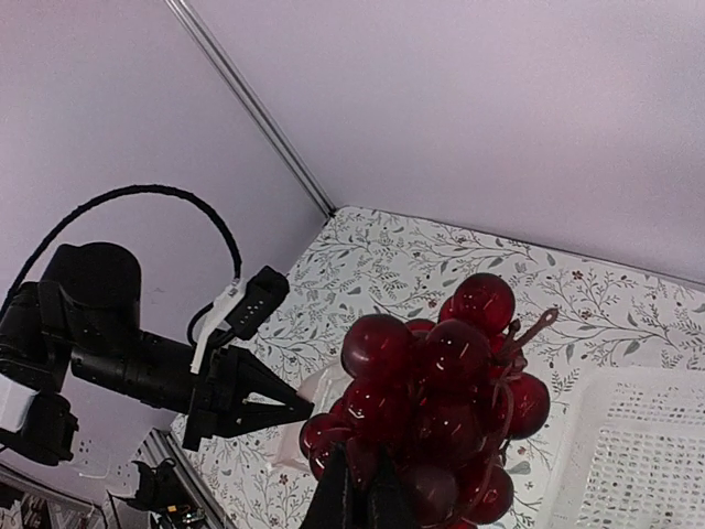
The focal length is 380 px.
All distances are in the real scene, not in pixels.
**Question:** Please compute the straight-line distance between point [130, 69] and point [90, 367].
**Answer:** 62.8 cm

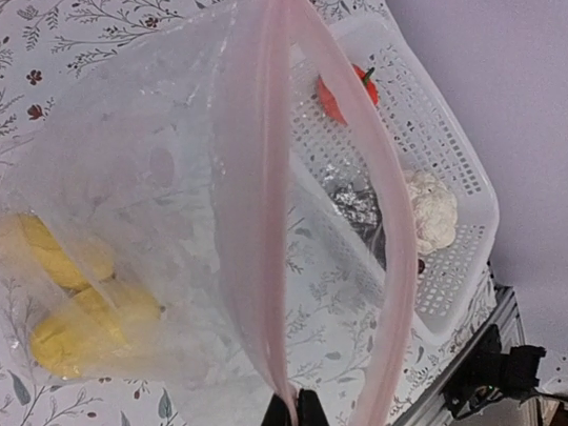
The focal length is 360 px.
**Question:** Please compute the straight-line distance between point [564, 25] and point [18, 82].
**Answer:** 74.3 cm

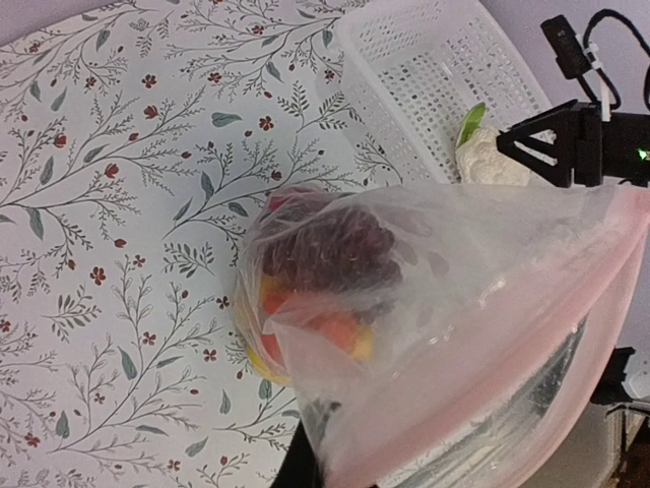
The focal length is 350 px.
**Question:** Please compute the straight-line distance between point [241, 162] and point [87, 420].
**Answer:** 31.7 cm

